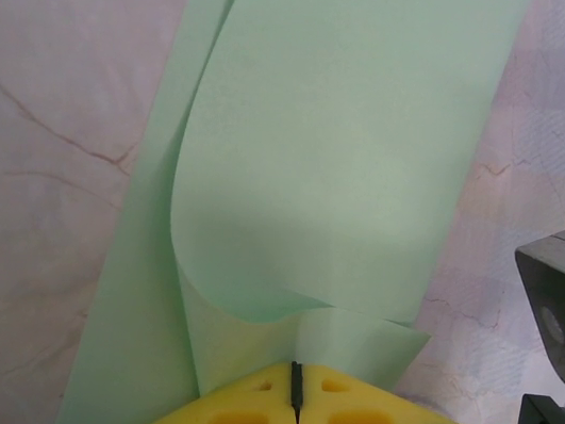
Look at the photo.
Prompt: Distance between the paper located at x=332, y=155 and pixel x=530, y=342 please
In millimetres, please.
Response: 253

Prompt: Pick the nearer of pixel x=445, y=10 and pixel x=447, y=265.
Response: pixel x=445, y=10

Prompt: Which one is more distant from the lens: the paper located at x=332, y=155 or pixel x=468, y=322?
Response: pixel x=468, y=322

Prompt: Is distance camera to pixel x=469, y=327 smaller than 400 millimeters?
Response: Yes.

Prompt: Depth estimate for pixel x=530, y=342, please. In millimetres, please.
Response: 264

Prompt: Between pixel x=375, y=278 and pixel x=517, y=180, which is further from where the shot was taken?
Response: pixel x=517, y=180

